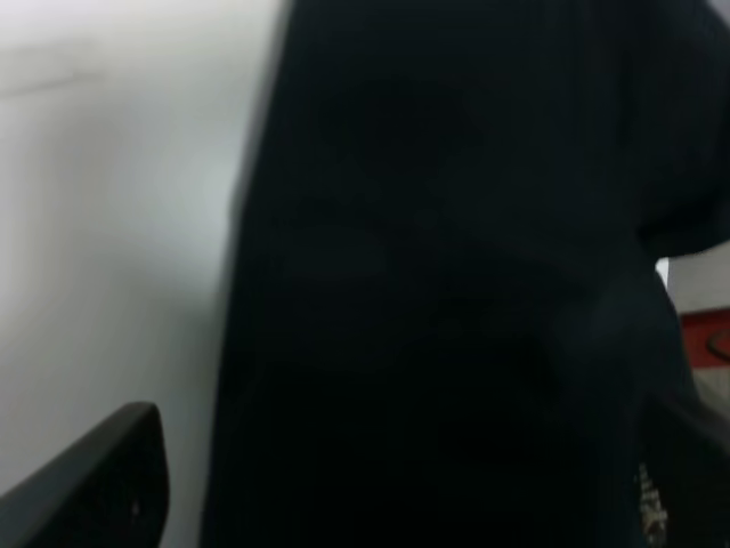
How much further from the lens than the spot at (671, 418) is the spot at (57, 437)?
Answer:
3.7 centimeters
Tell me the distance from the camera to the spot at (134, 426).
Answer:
11.2 centimeters
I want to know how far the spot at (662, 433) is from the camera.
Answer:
11.5 centimeters
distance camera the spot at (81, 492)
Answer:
9.5 centimeters
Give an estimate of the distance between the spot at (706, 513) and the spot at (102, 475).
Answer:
8.8 centimeters
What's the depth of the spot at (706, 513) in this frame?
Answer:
10.3 centimeters
